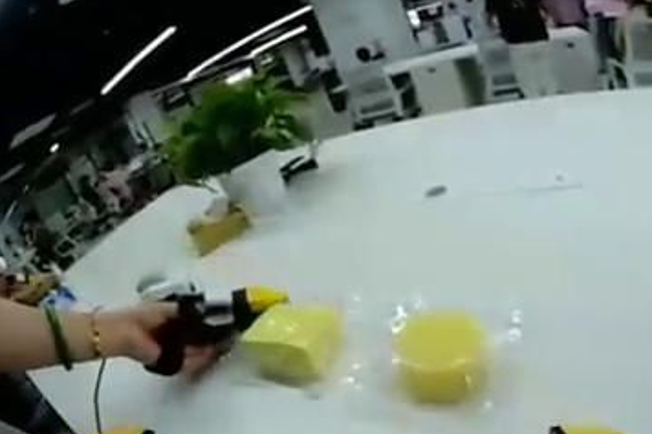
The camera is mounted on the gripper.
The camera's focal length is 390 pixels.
[INFO] width (the round block): 7.7 centimetres
[INFO] point-to-point distance the round block located at [438, 356]–the white round table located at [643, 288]: 22.2 centimetres
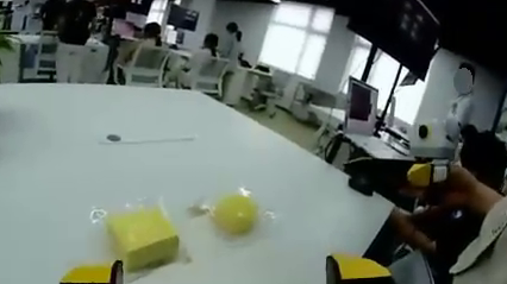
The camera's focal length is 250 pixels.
[INFO] width (the ball): 7.9 centimetres
[INFO] point-to-point distance the table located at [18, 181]–the ball located at [235, 213]: 41.5 centimetres
